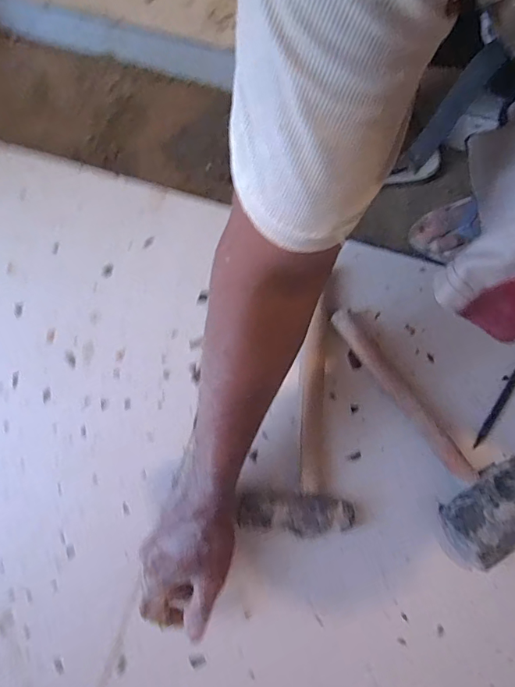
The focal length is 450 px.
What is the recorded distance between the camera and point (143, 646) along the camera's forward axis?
0.470 metres

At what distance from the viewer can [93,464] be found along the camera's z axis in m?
0.524

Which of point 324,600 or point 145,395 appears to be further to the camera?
point 145,395

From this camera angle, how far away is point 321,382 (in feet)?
1.766

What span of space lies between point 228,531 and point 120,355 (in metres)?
0.244

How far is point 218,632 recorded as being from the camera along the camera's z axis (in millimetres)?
474

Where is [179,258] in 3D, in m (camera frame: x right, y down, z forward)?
(-0.098, -0.112, 0.588)

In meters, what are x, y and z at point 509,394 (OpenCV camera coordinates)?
(0.308, 0.062, 0.528)

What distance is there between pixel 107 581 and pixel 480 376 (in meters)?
0.474

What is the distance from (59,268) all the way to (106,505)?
29.9 cm

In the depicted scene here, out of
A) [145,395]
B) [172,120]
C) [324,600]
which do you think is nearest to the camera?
[324,600]

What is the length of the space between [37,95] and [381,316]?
2.053ft

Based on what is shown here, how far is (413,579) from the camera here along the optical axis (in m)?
0.486

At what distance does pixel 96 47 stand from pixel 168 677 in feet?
2.733

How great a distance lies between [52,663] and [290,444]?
310mm

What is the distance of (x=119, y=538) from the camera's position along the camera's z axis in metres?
0.499

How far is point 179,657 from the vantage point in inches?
18.51

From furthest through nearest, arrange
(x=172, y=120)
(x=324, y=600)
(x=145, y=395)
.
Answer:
(x=172, y=120), (x=145, y=395), (x=324, y=600)

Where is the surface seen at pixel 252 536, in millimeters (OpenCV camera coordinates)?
(-3, 196, 473)

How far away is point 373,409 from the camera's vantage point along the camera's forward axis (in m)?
0.529

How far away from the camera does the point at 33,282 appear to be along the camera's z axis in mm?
590

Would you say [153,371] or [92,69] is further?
[92,69]

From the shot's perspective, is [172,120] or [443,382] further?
[172,120]
